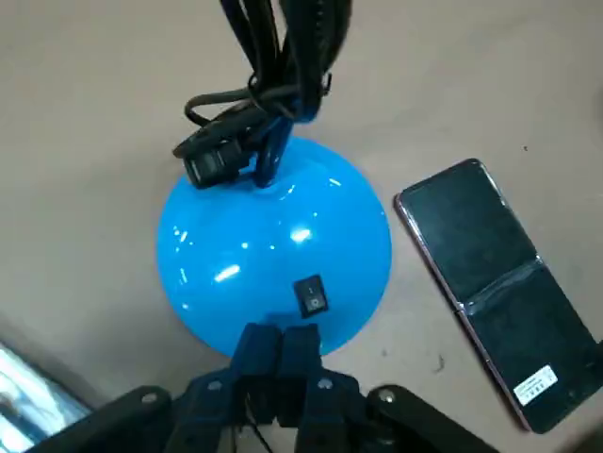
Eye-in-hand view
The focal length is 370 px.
1. Could you estimate how far the point at x=96, y=397 is from the camera? Roughly is fine.
19 centimeters
2. How far away from the viewer does the point at x=112, y=334 sit? Roughly is fine.
20 centimeters
3. Find the depth of the point at x=432, y=398. Roughly is fine.
22 centimeters
